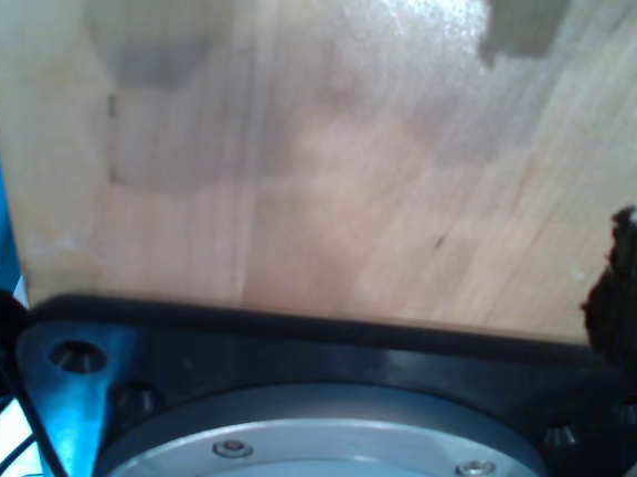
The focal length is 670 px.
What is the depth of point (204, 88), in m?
0.103
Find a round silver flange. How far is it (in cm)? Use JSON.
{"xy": [341, 430], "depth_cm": 13.8}
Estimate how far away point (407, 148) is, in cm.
11.0
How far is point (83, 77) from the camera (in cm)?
10.2
